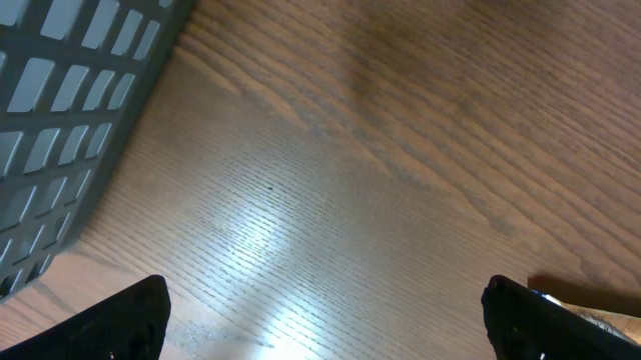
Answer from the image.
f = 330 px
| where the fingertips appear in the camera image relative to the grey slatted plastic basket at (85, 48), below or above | below |
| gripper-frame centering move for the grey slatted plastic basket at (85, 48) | 112 millimeters to the left and 62 millimeters up |
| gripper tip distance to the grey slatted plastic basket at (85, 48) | 159 millimeters |
